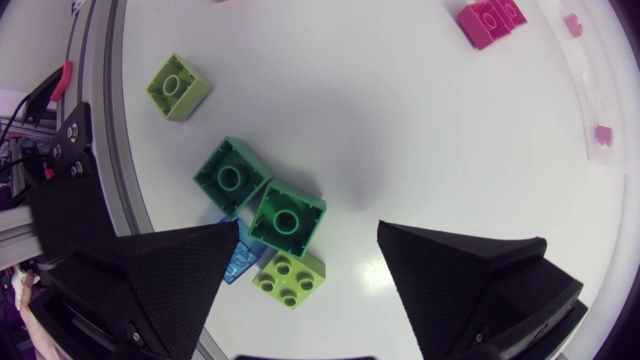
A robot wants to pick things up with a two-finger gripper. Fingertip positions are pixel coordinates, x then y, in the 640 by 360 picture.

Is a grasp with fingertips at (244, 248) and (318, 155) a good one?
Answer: Yes

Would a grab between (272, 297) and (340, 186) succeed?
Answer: Yes

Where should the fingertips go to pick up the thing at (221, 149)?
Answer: [[252, 240], [307, 166]]

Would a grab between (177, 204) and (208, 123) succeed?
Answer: No

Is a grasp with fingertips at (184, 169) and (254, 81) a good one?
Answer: No

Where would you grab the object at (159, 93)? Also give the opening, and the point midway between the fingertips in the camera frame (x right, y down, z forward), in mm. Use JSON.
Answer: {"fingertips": [[165, 129], [204, 51]], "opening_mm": 59, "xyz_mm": [-85, -52, 129]}

